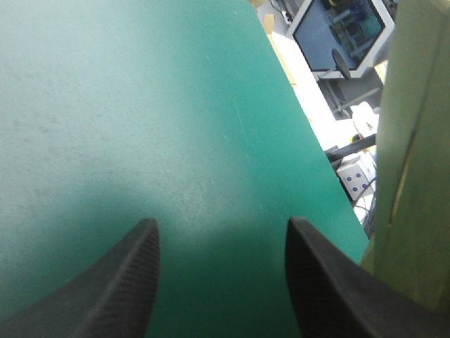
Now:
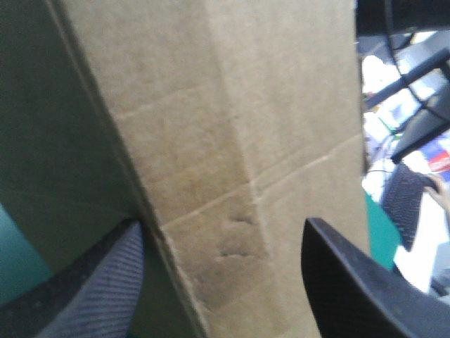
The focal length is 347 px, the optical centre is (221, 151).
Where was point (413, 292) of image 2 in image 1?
on the gripper
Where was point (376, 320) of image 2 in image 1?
on the gripper
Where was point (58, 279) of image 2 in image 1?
on the gripper
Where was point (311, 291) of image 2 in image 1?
on the gripper
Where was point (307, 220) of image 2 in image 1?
on the gripper
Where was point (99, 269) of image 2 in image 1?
on the gripper
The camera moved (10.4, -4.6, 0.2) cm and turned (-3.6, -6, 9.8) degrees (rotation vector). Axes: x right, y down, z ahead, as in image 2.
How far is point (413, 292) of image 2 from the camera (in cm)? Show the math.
In image 1: it moves with the camera, so can't triangulate
Estimated depth: about 7.5 cm
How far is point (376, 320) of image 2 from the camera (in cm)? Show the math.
In image 1: it moves with the camera, so can't triangulate
Estimated depth: about 6.8 cm
